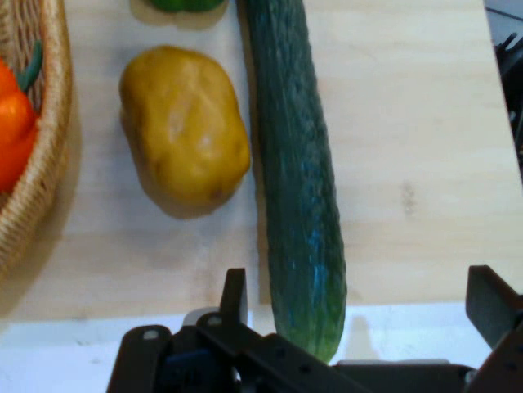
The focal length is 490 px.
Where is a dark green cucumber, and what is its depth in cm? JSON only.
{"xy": [304, 233], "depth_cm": 23.2}
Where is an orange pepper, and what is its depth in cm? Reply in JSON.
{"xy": [17, 112], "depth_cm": 22.1}
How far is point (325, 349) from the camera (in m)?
0.23
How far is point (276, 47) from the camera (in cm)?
27.7
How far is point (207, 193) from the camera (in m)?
0.25
